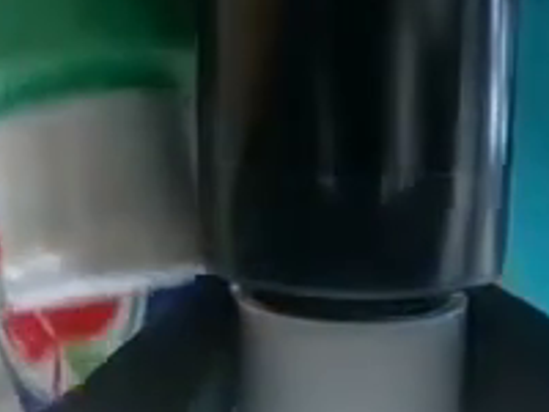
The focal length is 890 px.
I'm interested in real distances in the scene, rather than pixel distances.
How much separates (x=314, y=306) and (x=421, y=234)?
0.01 metres

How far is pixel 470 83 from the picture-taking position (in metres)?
0.09

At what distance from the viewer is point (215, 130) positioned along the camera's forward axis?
3.57 inches

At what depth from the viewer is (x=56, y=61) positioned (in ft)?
0.31

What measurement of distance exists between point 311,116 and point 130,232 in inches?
1.05

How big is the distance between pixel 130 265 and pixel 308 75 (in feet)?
0.10

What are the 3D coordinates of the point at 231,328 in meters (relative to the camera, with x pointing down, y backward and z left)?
(0.013, -0.093, 0.004)

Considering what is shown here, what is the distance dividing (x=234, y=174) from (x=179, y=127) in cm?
1.5

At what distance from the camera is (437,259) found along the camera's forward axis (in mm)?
86

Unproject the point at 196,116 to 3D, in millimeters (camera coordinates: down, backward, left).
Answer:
(-10, -102, 9)

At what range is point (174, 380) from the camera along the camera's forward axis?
0.254 ft

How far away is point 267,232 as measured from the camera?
0.09 meters

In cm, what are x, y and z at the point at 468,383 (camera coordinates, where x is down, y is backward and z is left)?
(1.9, -9.6, -2.1)

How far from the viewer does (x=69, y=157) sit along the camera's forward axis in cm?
9.7

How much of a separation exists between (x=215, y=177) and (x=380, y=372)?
0.03 m

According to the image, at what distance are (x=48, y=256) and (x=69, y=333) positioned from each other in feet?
0.09

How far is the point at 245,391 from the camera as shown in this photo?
95 mm

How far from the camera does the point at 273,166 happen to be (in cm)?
8.6
